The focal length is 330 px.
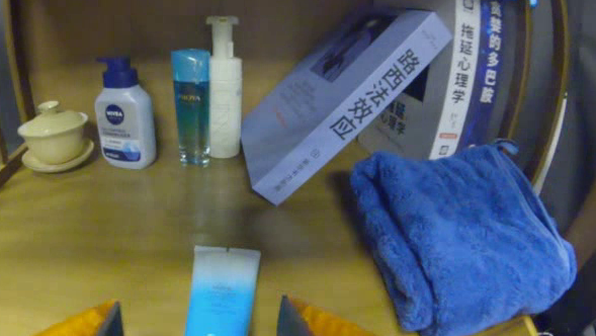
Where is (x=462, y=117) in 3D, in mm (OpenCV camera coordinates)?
(164, -55, 292)

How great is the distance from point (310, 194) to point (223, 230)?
10.5cm

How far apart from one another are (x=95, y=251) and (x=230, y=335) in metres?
0.141

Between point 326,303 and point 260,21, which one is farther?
point 260,21

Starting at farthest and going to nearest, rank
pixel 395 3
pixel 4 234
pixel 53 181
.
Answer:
pixel 395 3 > pixel 53 181 > pixel 4 234

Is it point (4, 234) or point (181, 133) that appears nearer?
point (4, 234)

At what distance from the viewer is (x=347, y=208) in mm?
316

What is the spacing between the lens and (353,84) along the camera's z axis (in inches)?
10.56

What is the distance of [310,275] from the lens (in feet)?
0.749

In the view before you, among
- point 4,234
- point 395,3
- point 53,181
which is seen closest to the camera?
point 4,234

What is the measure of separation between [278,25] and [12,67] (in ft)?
1.100

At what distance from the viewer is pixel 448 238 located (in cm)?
19.8

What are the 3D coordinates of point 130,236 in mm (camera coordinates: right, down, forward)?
(-130, 63, 232)

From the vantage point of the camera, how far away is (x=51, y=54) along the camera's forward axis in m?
0.308

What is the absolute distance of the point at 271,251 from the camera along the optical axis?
24.6 cm

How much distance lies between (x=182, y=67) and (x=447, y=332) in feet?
1.076

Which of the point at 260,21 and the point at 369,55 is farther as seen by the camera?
the point at 260,21

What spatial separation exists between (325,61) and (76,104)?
31.6 cm

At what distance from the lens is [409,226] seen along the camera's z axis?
0.213 m

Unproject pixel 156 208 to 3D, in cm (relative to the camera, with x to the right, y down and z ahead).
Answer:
(-12.5, 4.2, 27.3)

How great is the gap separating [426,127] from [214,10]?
0.276 meters

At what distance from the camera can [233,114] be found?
13.57 inches

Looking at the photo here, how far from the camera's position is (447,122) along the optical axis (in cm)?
29.3
